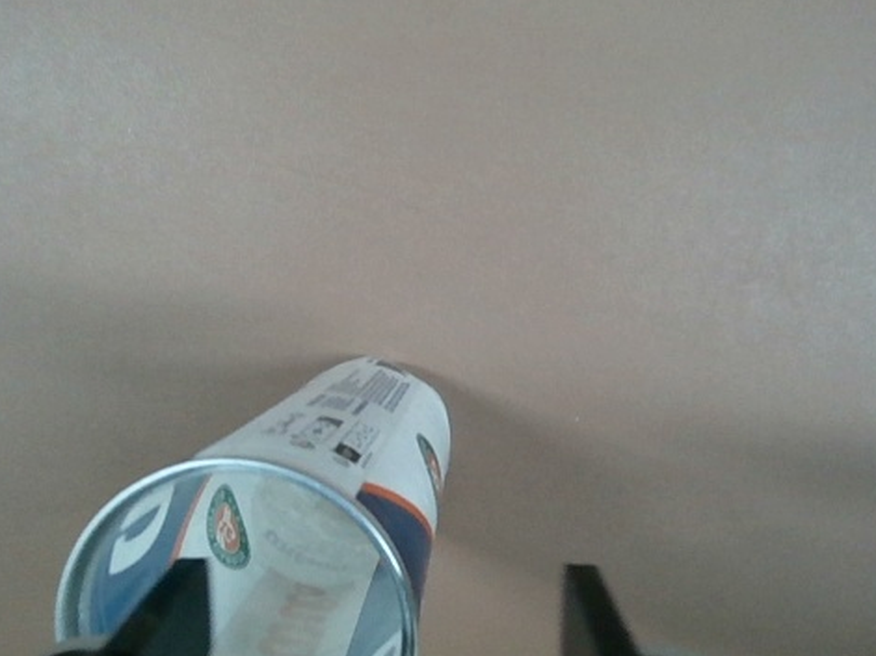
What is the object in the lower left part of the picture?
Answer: A cylindrical can with a metal rim
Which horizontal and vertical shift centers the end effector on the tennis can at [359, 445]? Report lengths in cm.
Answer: 1.0 to the left; 3.0 up
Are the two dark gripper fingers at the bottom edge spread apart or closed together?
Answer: Spread apart
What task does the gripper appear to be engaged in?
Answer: Reaching for a can
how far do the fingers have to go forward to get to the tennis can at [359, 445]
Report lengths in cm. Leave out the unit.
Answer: 3.9
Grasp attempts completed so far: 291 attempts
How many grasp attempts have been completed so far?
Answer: 291 attempts
